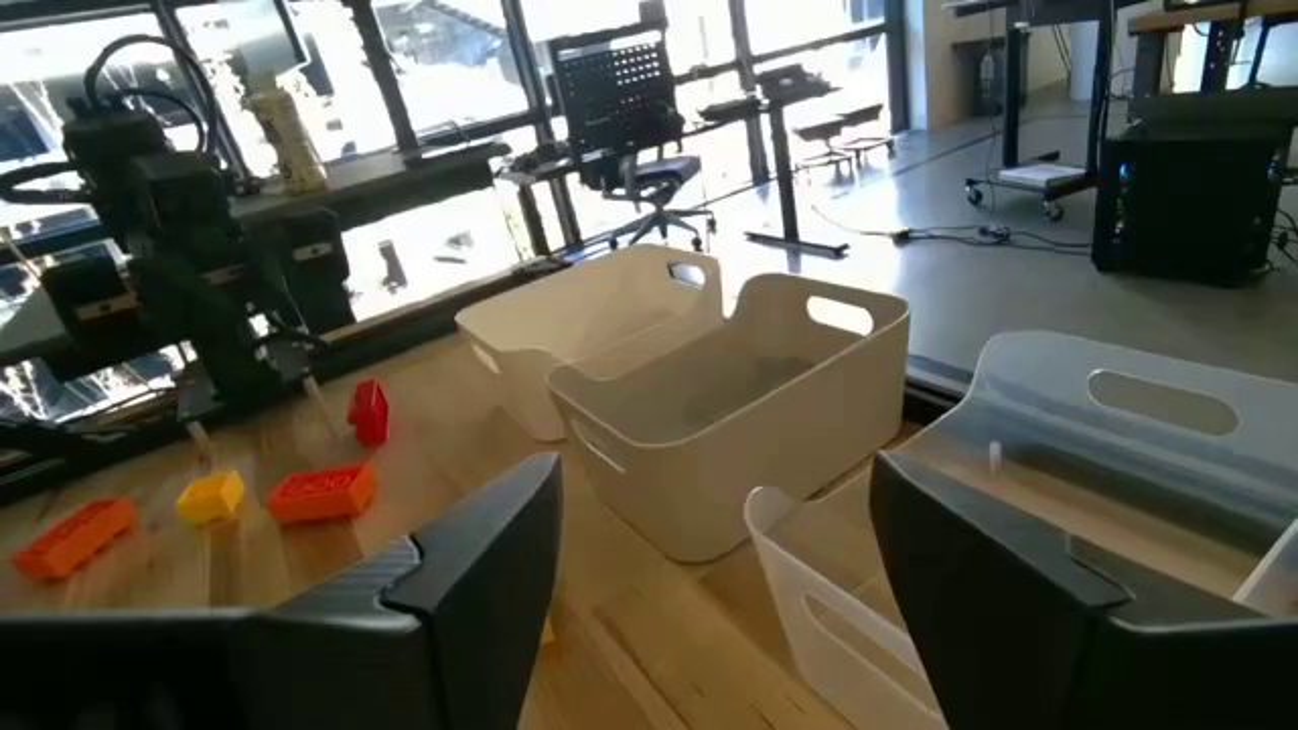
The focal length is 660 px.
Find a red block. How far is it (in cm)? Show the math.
Location: (368, 416)
Opposite edges: (369, 380), (369, 447)
Size in pixels = 447 − 380 = 67 px
Real size ≈ 5.6 cm
Distance = focal length × real size ÷ size in pixels = 660 × 5.6 ÷ 67 = 55.2 cm
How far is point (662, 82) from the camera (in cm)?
253.9
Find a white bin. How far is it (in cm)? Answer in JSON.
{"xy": [623, 295], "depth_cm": 62.6}
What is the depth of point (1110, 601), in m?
0.060
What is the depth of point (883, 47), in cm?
429.2
